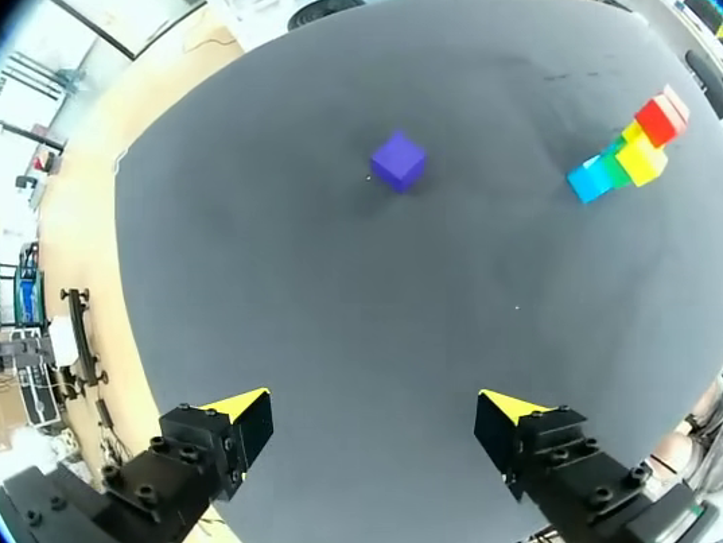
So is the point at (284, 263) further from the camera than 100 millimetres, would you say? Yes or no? yes
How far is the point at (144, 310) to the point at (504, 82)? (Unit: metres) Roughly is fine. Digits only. 0.47
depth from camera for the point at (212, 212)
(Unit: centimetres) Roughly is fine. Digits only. 26
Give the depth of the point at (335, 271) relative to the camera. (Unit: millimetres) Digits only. 227
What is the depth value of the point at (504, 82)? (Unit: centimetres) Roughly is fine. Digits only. 22
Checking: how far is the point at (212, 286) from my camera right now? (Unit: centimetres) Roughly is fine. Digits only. 25
